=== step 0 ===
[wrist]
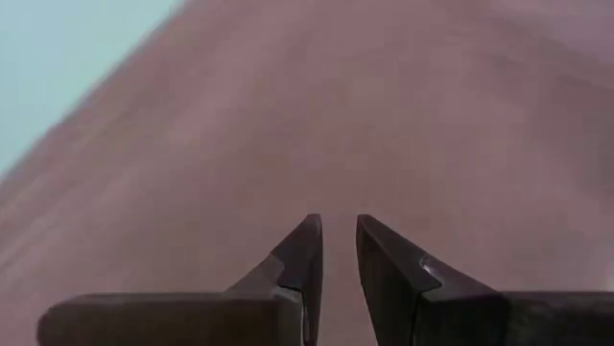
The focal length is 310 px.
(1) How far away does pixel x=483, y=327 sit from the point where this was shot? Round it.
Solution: 0.04 meters
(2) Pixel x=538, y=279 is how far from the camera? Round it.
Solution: 0.15 meters
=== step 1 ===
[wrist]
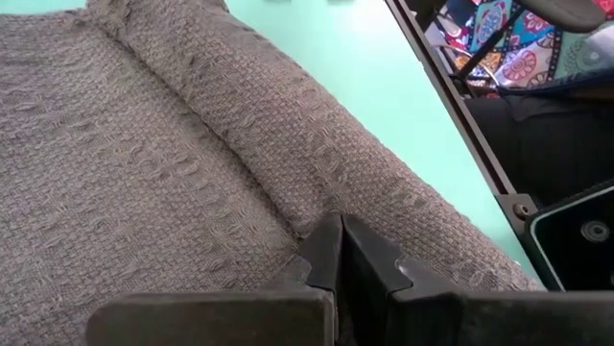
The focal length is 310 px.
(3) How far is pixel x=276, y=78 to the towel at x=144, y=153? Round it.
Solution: 0.07 meters
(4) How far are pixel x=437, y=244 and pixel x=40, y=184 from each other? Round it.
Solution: 0.15 meters
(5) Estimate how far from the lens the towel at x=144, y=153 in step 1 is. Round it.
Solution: 0.14 meters
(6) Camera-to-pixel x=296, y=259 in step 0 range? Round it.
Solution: 0.07 meters
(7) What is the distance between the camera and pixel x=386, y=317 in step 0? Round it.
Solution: 0.07 meters
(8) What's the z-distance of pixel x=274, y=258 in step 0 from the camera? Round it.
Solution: 0.07 meters
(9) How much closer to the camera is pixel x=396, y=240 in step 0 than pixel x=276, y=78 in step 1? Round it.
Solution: 0.05 meters
